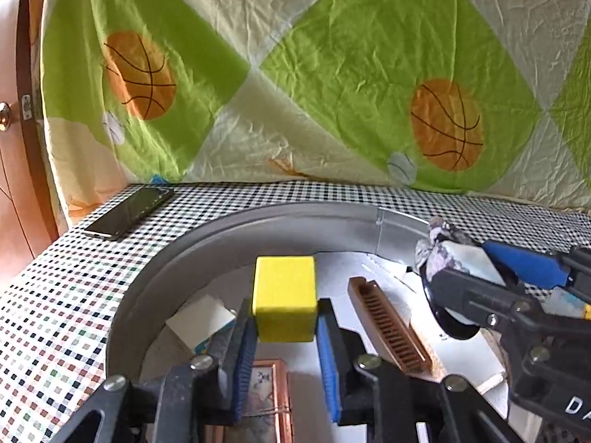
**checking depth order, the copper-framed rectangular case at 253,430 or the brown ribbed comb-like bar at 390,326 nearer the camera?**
copper-framed rectangular case

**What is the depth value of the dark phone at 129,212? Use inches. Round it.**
15

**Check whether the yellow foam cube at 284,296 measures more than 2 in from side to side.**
No.

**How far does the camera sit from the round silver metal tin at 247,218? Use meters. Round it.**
0.26

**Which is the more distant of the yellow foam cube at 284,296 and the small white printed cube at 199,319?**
small white printed cube

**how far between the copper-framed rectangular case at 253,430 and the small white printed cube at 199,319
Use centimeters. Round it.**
8

